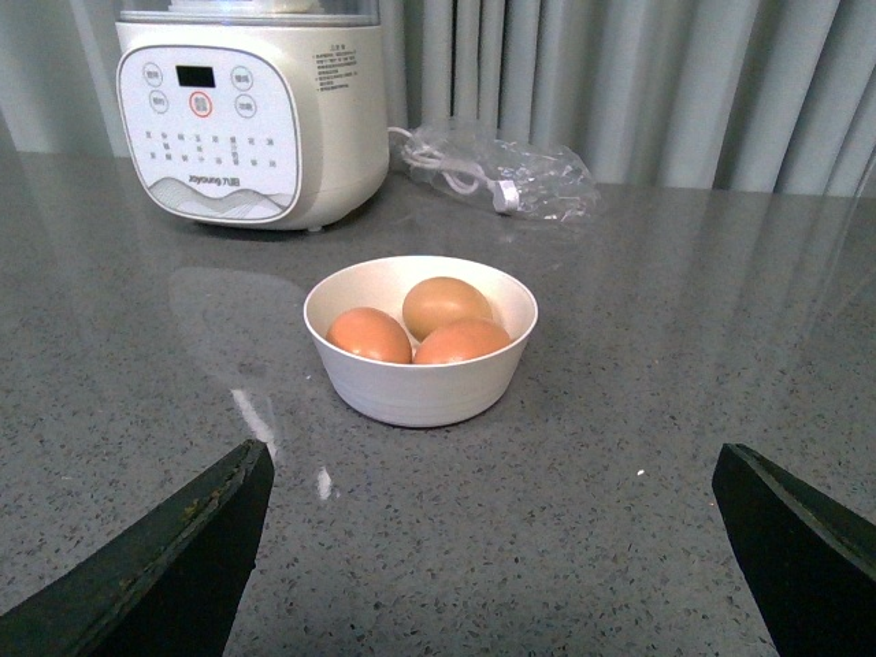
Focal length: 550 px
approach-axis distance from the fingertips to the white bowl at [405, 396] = 12.4 cm
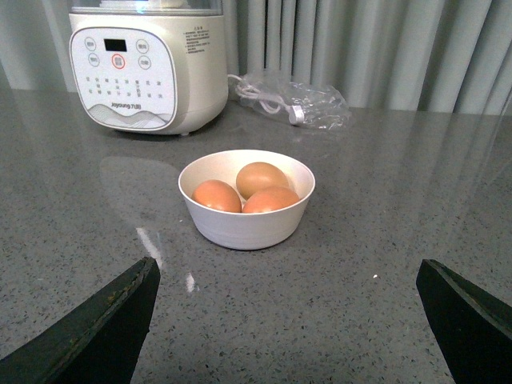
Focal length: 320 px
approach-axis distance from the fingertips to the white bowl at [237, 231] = 12.4 cm
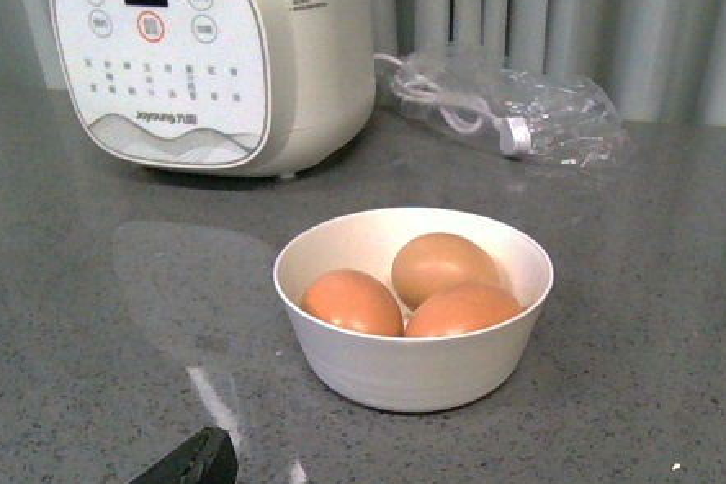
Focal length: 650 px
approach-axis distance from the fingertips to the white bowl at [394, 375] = 12.4 cm
